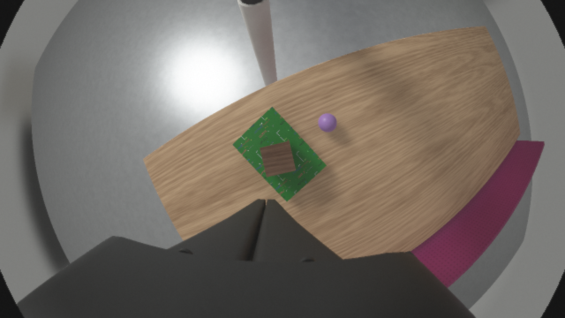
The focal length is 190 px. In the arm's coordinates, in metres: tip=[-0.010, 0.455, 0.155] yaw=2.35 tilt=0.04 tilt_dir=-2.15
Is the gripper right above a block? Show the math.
Block: pixel (277, 159)
Spot straight below the gripper: (277, 166)
Error right in the image ≈ 0.001 m
Error up in the image ≈ 0.013 m
Image right, in the arm's axes = (cos(yaw), sin(yaw)) = (cos(2.35), sin(2.35)) = (-0.703, 0.711)
Image up, in the arm's axes = (-sin(yaw), cos(yaw)) = (-0.711, -0.703)
Move = error right × image right + error up × image up = 0.001 × (-0.703, 0.711) + 0.013 × (-0.711, -0.703) = (-0.010, -0.008) m
New position = tip + move = (-0.010, 0.455) + (-0.010, -0.008) = (-0.020, 0.447) m
Length of the move = √((-0.010)² + (-0.008)²) = 0.013 m
Lined up (within 0.02 m)? 0.013 < 0.02, so yes
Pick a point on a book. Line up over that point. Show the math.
Book: pixel (276, 133)
Spot straight below the gripper: (277, 166)
Error right in the image ≈ -0.003 m
Error up in the image ≈ 0.064 m
Image right, in the arm's axes = (cos(yaw), sin(yaw)) = (cos(2.35), sin(2.35)) = (-0.703, 0.711)
Image up, in the arm's axes = (-sin(yaw), cos(yaw)) = (-0.711, -0.703)
Move = error right × image right + error up × image up = -0.003 × (-0.703, 0.711) + 0.064 × (-0.711, -0.703) = (-0.043, -0.047) m
New position = tip + move = (-0.010, 0.455) + (-0.043, -0.047) = (-0.053, 0.408) m
Length of the move = √((-0.043)² + (-0.047)²) = 0.064 m
Lined up already (within 0.02 m)? 0.064 ≥ 0.02, so no
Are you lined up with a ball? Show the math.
Ball: pixel (327, 122)
Spot straight below the gripper: (277, 166)
Error right in the image ≈ 0.107 m
Error up in the image ≈ 0.090 m
Image right, in the arm's axes = (cos(yaw), sin(yaw)) = (cos(2.35), sin(2.35)) = (-0.703, 0.711)
Image up, in the arm's axes = (-sin(yaw), cos(yaw)) = (-0.711, -0.703)
Move = error right × image right + error up × image up = 0.107 × (-0.703, 0.711) + 0.090 × (-0.711, -0.703) = (-0.139, 0.013) m
New position = tip + move = (-0.010, 0.455) + (-0.139, 0.013) = (-0.149, 0.468) m
Length of the move = √((-0.139)² + 0.013²) = 0.140 m
Lined up (within 0.02 m)? 0.140 ≥ 0.02, so no
